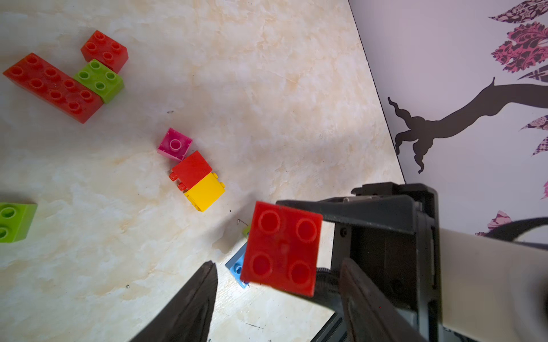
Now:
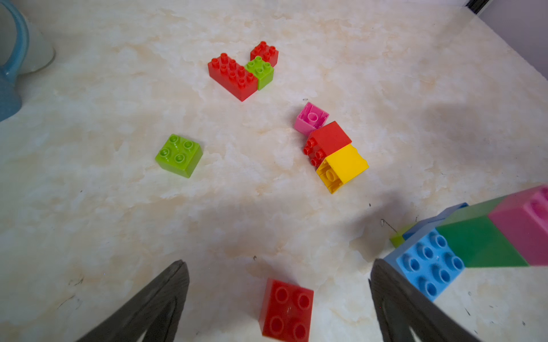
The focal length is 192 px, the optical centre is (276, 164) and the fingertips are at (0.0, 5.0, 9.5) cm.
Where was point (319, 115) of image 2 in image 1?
[182, 142]
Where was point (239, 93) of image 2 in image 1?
[75, 116]
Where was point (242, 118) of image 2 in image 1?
[87, 147]
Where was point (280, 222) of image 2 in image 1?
[149, 249]
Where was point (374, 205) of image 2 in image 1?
[233, 210]
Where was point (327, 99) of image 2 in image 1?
[195, 109]
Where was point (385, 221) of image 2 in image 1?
[240, 220]
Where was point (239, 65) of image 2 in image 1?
[65, 75]
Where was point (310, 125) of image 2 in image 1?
[172, 155]
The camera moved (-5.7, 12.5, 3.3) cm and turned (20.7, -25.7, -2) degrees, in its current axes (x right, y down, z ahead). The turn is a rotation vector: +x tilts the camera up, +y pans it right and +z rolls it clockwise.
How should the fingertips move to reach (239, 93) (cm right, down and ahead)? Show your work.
Match in image 1: (75, 116)
Lens distortion: small
Without the rotation = (75, 116) rotated by (-20.7, 25.7, 2) degrees = (206, 187)
Shift in y = 187 - 93 = 94 px
Pixels from centre = 187 - 164 = 23 px
Depth = (focal length * move down - pixels from centre * move ahead) / shift = (192 * 12.5 - 23 * 3.3) / 94 = (2400 - 75.9) / 94 = 2324.1 / 94 = 24.7 cm
Right of the camera: about -4.7 cm
Down from the camera: about -8.5 cm
Offset = (right, down, depth) - fingertips = (-4.7, -8.5, 24.7) - (0.0, 5.0, 9.5) = (-4.7, -13.5, 15.2) cm
Between the fingers? no
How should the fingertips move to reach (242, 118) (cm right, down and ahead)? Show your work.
Match in image 1: (87, 147)
Lens distortion: small
Without the rotation = (87, 147) rotated by (-20.7, 25.7, 2) degrees = (208, 210)
Shift in y = 210 - 118 = 92 px
Pixels from centre = 210 - 164 = 46 px
Depth = (focal length * move down - pixels from centre * move ahead) / shift = (192 * 12.5 - 46 * 3.3) / 92 = (2400 - 151.8) / 92 = 2248.2 / 92 = 24.4 cm
Right of the camera: about -4.3 cm
Down from the camera: about -5.5 cm
Offset = (right, down, depth) - fingertips = (-4.3, -5.5, 24.4) - (0.0, 5.0, 9.5) = (-4.3, -10.5, 14.9) cm
Between the fingers? no
